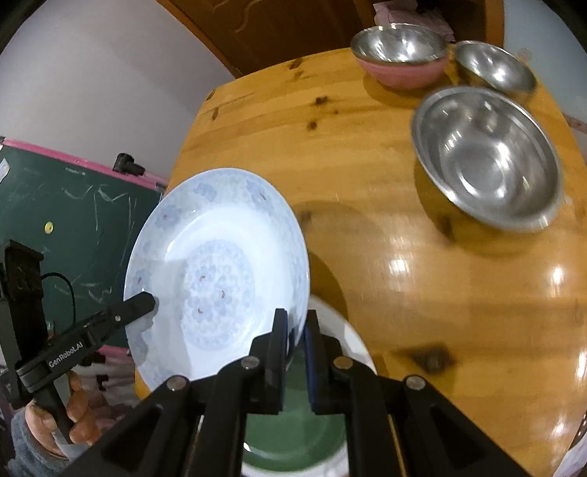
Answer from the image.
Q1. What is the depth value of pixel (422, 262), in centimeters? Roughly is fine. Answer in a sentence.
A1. The z-distance from the camera to pixel (422, 262) is 17 cm.

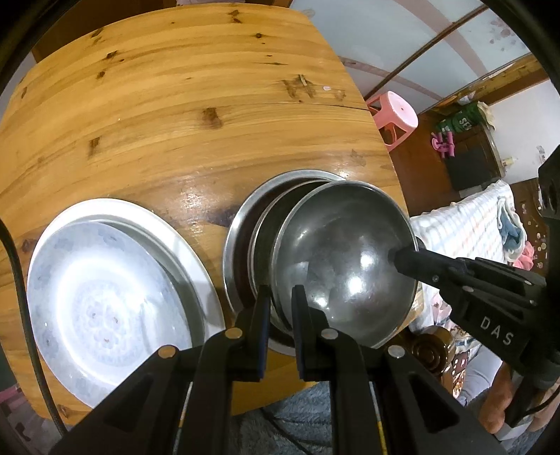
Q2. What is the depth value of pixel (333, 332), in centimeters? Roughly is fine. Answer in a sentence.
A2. The z-distance from the camera to pixel (333, 332) is 7 cm.

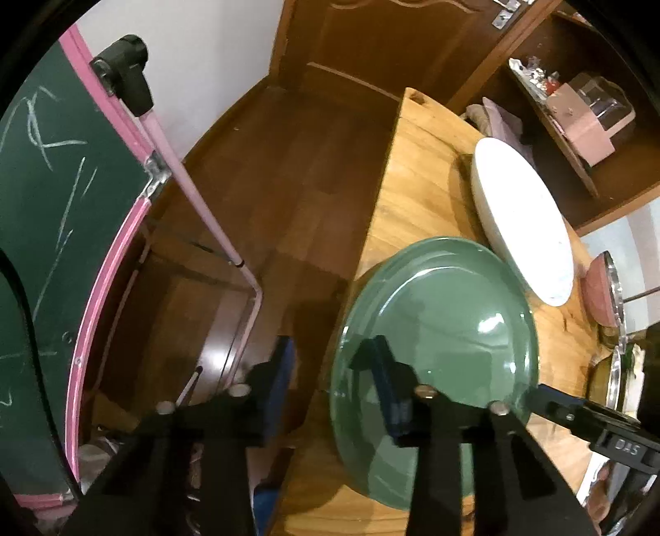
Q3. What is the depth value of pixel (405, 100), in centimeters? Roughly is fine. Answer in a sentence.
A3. The z-distance from the camera to pixel (405, 100) is 21 cm.

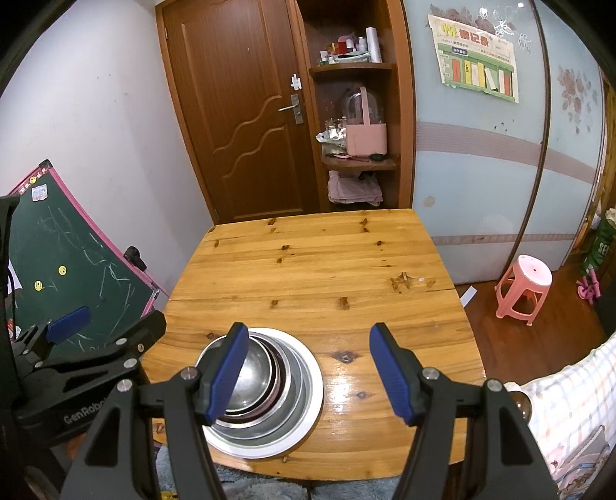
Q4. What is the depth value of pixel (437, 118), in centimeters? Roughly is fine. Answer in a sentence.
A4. The z-distance from the camera to pixel (437, 118) is 62 cm.

